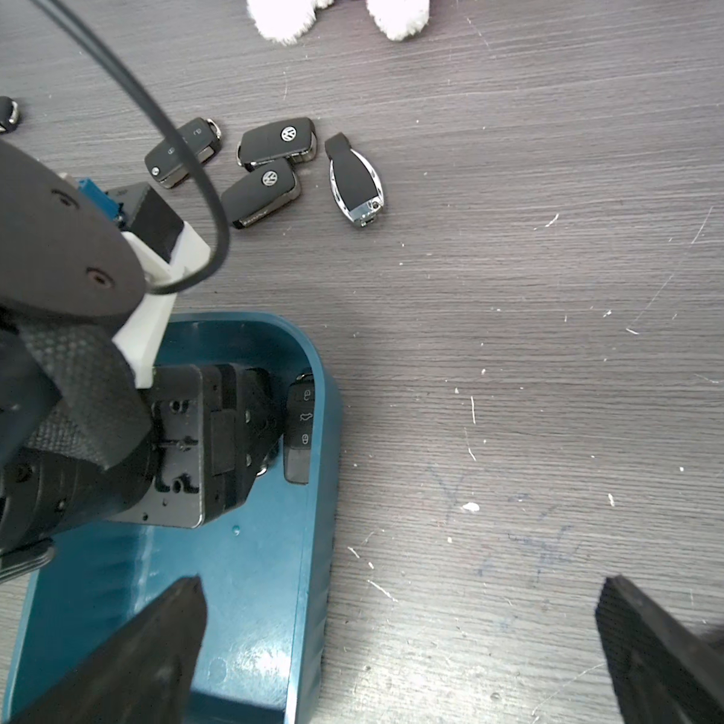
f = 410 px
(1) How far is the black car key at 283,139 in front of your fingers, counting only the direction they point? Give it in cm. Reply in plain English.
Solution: Approx. 30.6 cm.
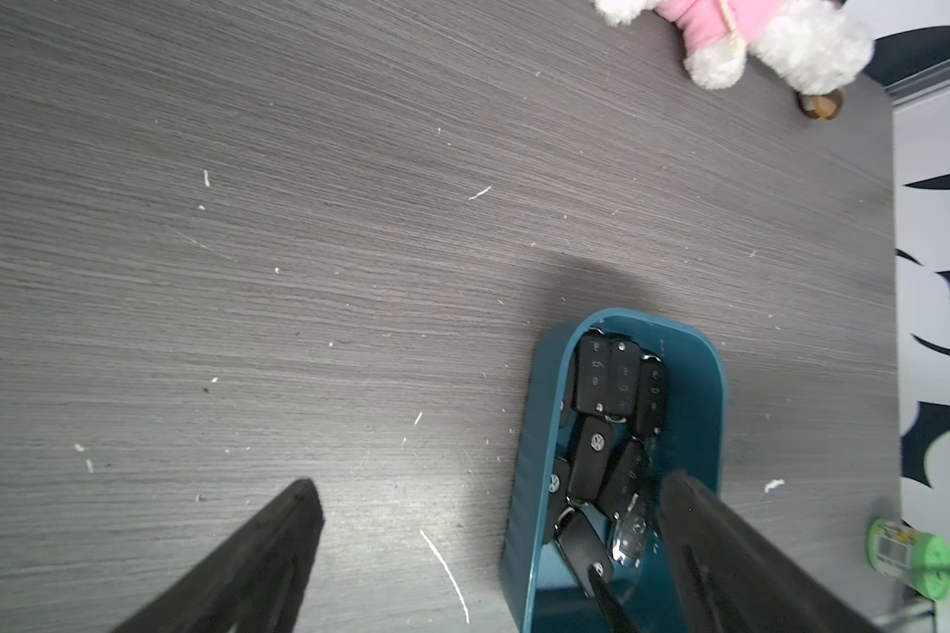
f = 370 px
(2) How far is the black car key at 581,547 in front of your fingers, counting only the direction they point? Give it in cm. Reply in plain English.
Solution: Approx. 11.0 cm.
